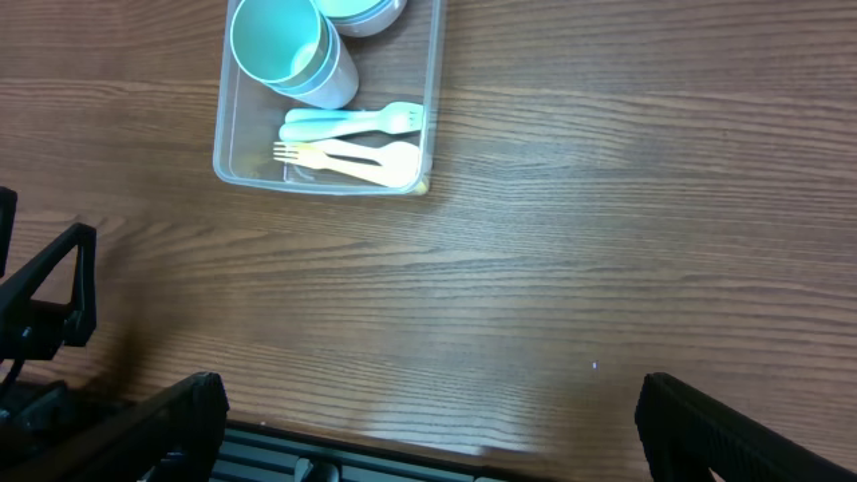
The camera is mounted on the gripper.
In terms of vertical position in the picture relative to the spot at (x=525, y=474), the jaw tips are further up.
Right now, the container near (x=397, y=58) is 0.42 m from the gripper tips.
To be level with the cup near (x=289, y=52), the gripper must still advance 0.35 m.
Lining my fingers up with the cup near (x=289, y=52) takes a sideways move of 0.12 m to the left.
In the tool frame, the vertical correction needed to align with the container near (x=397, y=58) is 0.06 m up.
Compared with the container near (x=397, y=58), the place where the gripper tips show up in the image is lower.
